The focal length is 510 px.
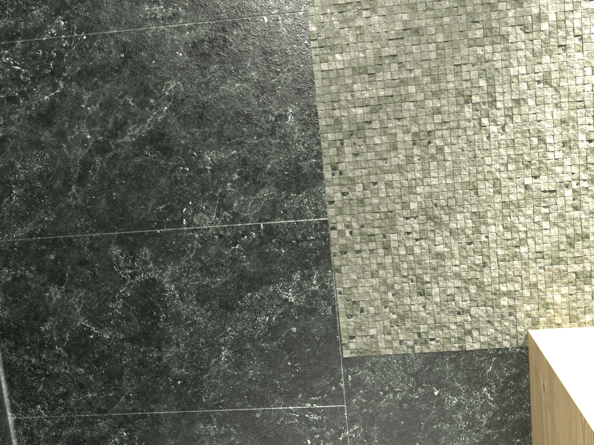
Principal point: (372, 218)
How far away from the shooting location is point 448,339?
1.42m

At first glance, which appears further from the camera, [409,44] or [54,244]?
[54,244]

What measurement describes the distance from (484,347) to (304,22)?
1006mm

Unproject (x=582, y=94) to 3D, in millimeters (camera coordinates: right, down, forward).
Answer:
(537, -319, 1302)

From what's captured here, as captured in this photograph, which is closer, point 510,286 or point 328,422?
point 510,286

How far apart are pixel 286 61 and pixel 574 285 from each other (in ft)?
3.22

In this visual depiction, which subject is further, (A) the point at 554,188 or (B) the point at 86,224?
(B) the point at 86,224

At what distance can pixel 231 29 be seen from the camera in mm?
1349

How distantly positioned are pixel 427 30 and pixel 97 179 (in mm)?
1004

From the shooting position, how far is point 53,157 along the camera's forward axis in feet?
4.70

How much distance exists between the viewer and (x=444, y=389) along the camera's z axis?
144 centimetres

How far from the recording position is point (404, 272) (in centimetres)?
140

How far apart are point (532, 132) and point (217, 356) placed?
3.56 ft

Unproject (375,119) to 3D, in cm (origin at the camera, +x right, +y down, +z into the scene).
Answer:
(1, -26, 135)

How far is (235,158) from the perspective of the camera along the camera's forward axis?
1395mm

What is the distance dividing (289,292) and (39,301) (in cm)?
75

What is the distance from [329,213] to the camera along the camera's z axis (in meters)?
1.39

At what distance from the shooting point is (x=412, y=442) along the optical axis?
1.47 meters

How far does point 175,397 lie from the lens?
151cm

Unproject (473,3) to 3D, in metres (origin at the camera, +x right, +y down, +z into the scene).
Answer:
(0.26, -0.55, 1.29)

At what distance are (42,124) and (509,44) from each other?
1.30 metres
